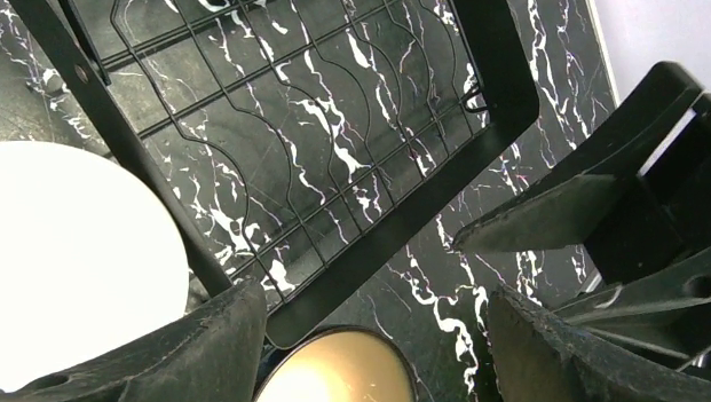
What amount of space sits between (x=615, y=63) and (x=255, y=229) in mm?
533

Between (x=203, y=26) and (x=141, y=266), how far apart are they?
15.3 cm

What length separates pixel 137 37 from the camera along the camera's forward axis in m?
0.282

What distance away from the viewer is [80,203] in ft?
0.702

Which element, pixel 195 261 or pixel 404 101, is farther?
pixel 404 101

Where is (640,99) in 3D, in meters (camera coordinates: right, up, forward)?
(0.122, 0.044, 0.207)

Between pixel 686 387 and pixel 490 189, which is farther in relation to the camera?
pixel 490 189

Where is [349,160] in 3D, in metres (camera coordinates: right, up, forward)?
(-0.004, 0.029, 0.365)

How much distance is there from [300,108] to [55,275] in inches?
7.22

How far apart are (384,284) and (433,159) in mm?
114

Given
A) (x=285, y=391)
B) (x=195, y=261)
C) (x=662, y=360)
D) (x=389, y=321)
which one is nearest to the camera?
(x=662, y=360)

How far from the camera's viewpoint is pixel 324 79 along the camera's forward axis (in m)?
0.354

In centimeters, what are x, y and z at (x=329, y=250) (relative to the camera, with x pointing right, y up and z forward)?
(-1.8, -3.5, 35.2)

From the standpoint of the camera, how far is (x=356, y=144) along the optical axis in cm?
36.9

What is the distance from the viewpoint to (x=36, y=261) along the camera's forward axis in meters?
0.206

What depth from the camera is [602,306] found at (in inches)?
7.04

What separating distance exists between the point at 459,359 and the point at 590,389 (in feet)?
1.242

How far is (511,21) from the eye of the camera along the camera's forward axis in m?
0.374

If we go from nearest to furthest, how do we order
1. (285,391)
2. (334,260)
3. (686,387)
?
(686,387) < (285,391) < (334,260)

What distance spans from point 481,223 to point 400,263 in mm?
168

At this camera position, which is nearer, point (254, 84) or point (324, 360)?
point (324, 360)

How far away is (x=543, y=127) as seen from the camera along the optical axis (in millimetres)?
513

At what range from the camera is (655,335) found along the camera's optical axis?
19.0 centimetres
